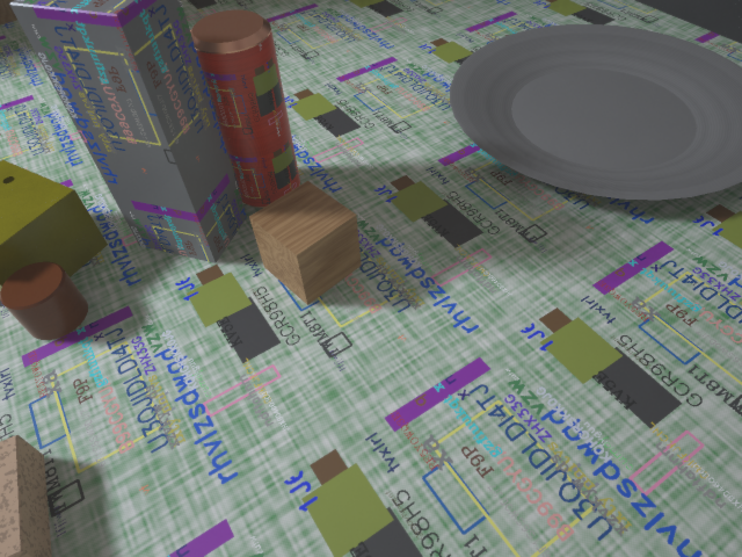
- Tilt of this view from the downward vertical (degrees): 40 deg
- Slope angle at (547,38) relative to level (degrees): 19 deg
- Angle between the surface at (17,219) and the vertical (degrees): 90 deg
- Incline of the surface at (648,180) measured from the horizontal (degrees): 18 deg
